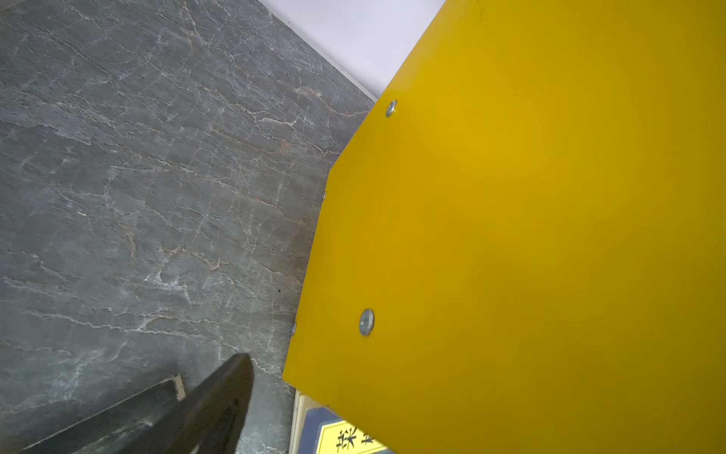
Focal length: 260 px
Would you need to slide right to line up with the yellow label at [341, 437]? No.
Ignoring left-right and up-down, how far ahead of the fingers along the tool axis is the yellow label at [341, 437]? Estimated 1.6 in.
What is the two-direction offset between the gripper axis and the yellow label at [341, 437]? Shift 0.7 in to the left and 5.1 in down.
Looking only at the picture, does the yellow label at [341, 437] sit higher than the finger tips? No.
